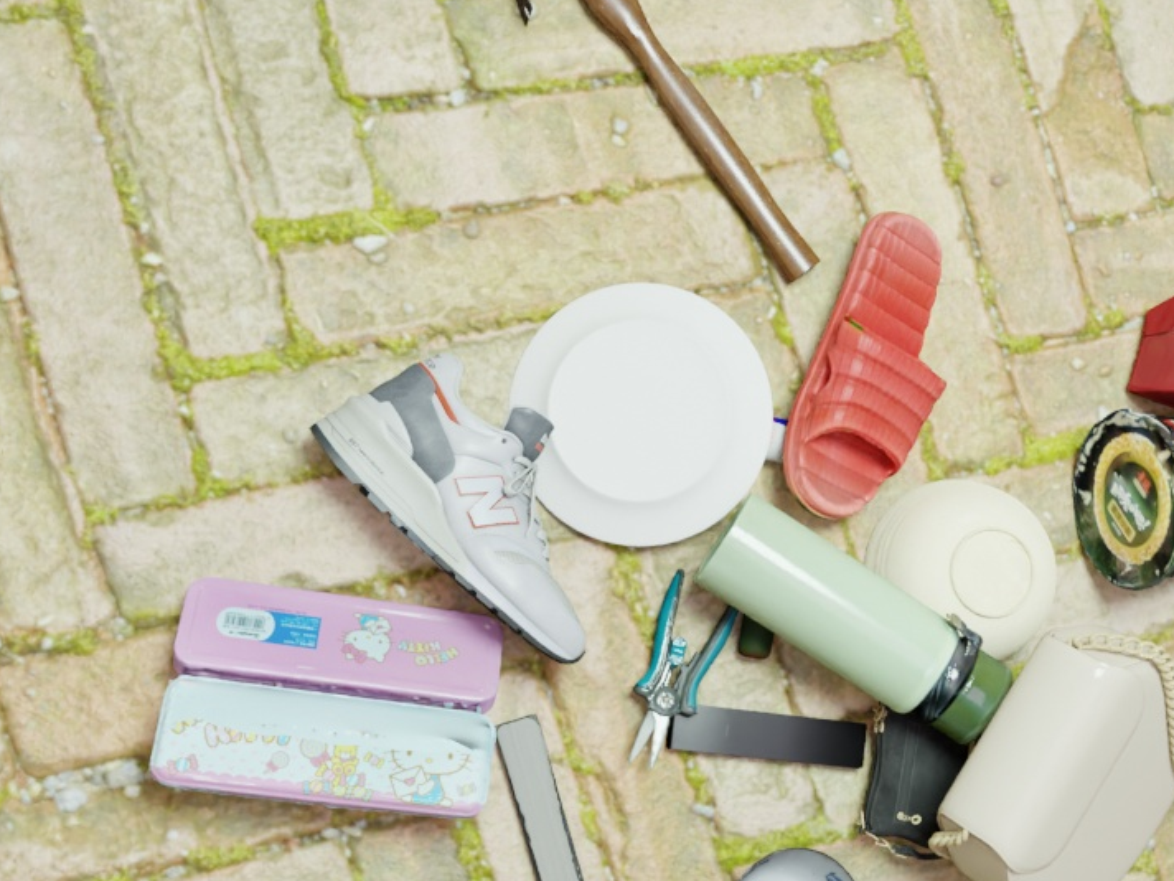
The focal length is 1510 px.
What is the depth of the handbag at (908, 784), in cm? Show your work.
Edges: (927, 723), (891, 853)
True span across the view ≈ 10.0 cm
Apparent span = sqrt((927 - 891)^2 + (853 - 723)^2) = 135 px
Depth = focal length * true span / apparent span = 1510 * 10.0 / 135 = 111.9 cm
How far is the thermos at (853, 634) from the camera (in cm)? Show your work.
Edges: (720, 539), (995, 710)
True span across the view ≈ 22.9 cm
Apparent span = sqrt((995 - 720)^2 + (710 - 539)^2) = 324 px
Depth = focal length * true span / apparent span = 1510 * 22.9 / 324 = 106.7 cm
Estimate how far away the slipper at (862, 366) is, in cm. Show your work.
Edges: (928, 226), (816, 515)
True span across the view ≈ 22.8 cm
Apparent span = sqrt((928 - 816)^2 + (515 - 226)^2) = 310 px
Depth = focal length * true span / apparent span = 1510 * 22.8 / 310 = 111.1 cm
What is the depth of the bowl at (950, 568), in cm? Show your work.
Edges: (888, 507), (1046, 621)
True span across the view ≈ 14.6 cm
Apparent span = sqrt((1046 - 888)^2 + (621 - 507)^2) = 195 px
Depth = focal length * true span / apparent span = 1510 * 14.6 / 195 = 113.1 cm
